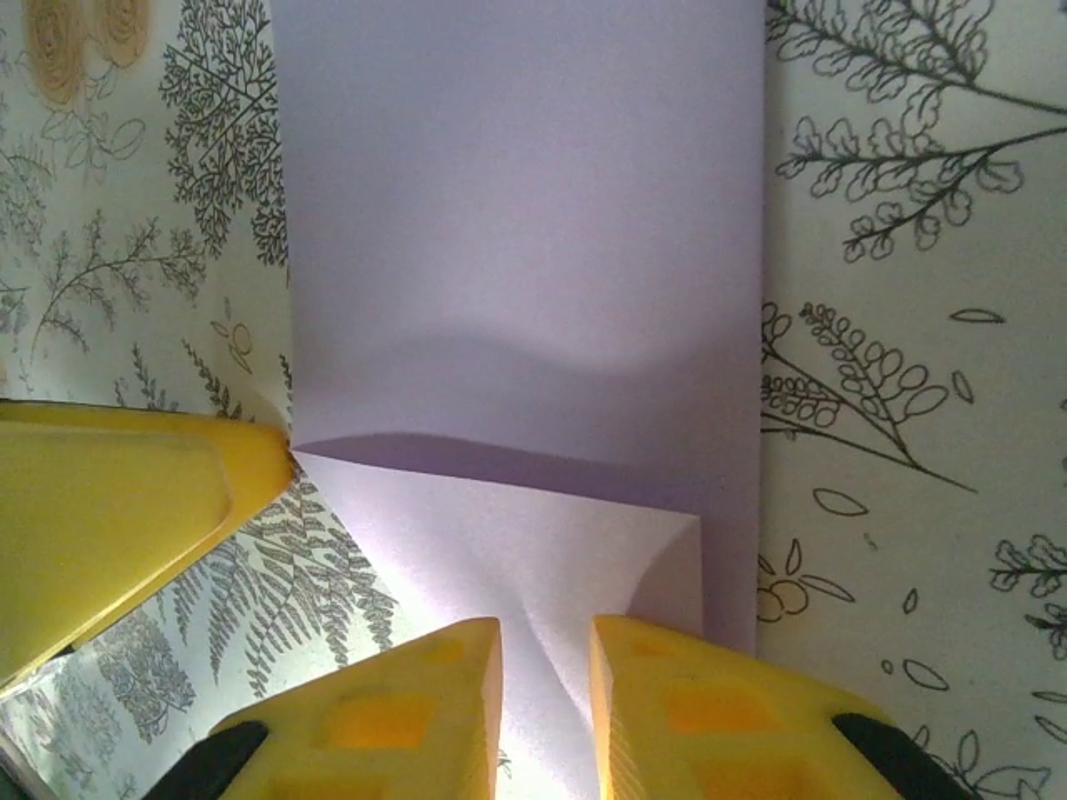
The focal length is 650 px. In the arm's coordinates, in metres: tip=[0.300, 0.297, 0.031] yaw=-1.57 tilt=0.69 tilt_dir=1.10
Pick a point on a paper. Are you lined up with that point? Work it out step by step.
Paper: pixel (536, 559)
Where the gripper would land, going straight down: (603, 605)
Offset right in the image ≈ -0.013 m
Offset up in the image ≈ 0.005 m
Image right, in the arm's axes = (cos(yaw), sin(yaw)) = (cos(-1.57), sin(-1.57)) = (0.001, -1.000)
Image up, in the arm's axes = (-sin(yaw), cos(yaw)) = (1.000, 0.001)
Move = offset right × image right + offset up × image up = -0.013 × (0.001, -1.000) + 0.005 × (1.000, 0.001) = (0.005, 0.013) m
Target = tip + move = (0.300, 0.297) + (0.005, 0.013) = (0.305, 0.310) m
Distance to move = √(0.005² + 0.013²) = 0.014 m
Lined up (within 0.02 m)? 0.014 < 0.02, so yes
